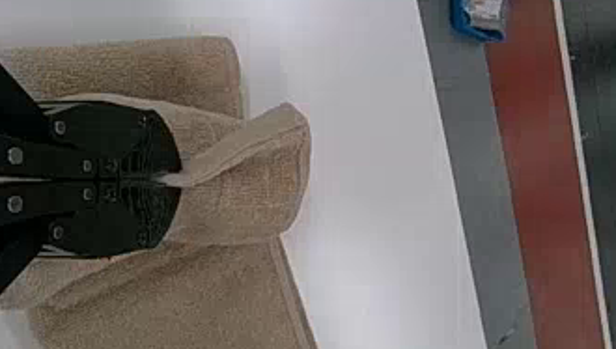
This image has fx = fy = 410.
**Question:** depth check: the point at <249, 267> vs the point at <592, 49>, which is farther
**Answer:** point at <592, 49>

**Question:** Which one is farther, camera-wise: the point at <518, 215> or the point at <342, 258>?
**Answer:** point at <518, 215>

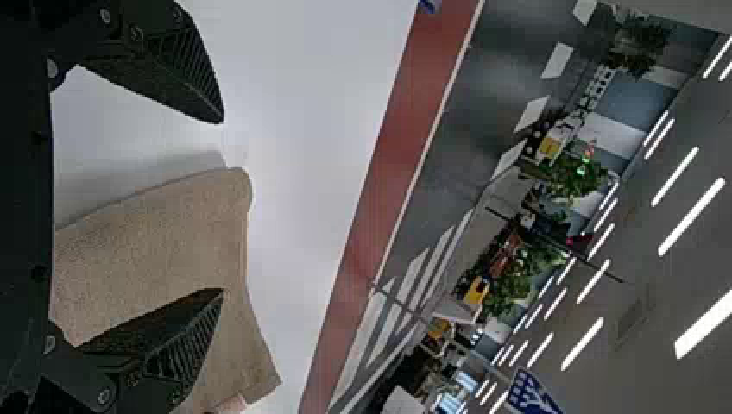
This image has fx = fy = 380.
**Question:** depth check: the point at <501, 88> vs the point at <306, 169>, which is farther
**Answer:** point at <501, 88>

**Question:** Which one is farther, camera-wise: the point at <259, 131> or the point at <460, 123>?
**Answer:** point at <460, 123>

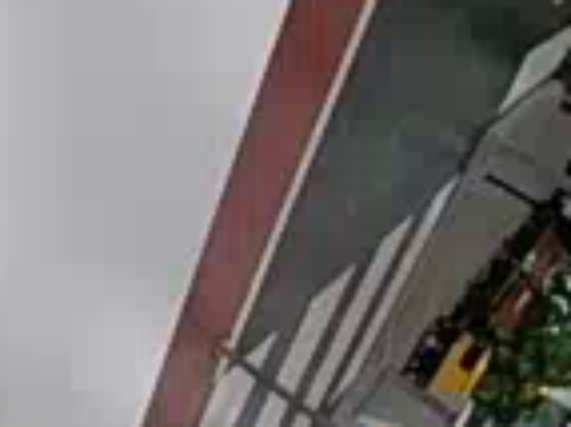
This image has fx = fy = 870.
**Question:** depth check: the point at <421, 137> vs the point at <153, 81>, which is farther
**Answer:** point at <421, 137>

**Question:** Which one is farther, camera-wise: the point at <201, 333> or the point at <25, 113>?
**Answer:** point at <201, 333>

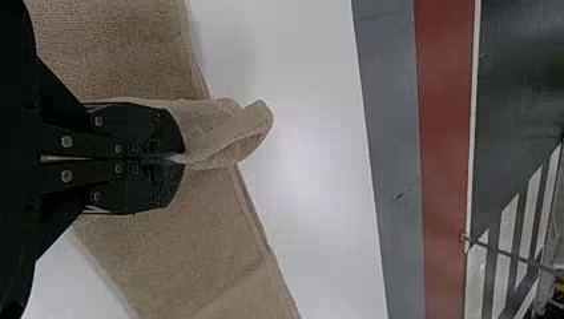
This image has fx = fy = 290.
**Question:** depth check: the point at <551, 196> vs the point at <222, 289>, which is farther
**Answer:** point at <551, 196>

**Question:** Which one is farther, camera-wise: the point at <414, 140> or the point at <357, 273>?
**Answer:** point at <414, 140>

